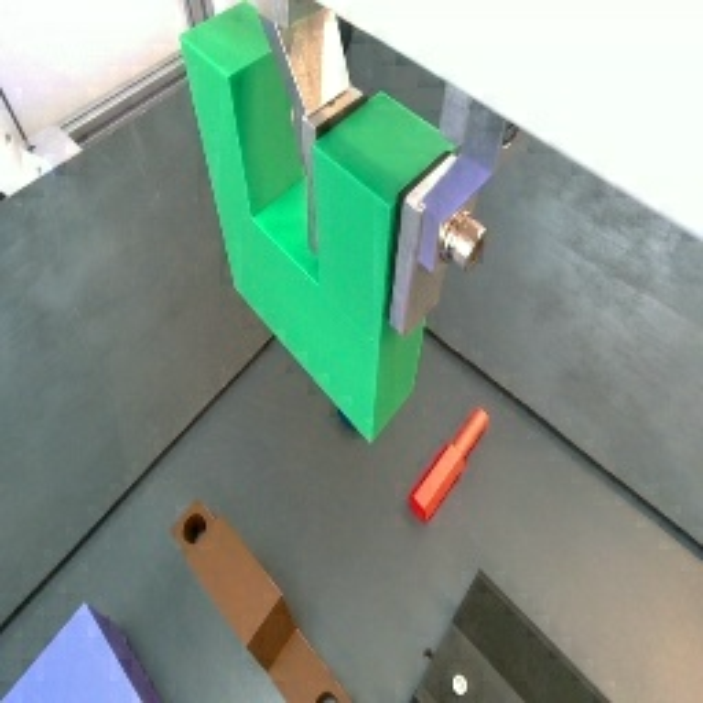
**Question:** How far away from the viewer does point <23, 668> sit, in cm? No need to be exact. Number only.
**Answer:** 34

**Question:** point <34, 67> or point <539, 319> nearer to camera
**Answer:** point <539, 319>

**Question:** I'm wondering how far point <308, 512> is from point <23, 668>. Give it in cm. No need to be exact. Number only.
**Answer:** 24

**Question:** I'd like the distance from the camera to point <193, 405>. Give it in cm. No need to be exact. Number only.
**Answer:** 43

**Question:** Range to point <308, 512>, in cm? No need to be exact. Number only.
**Answer:** 39

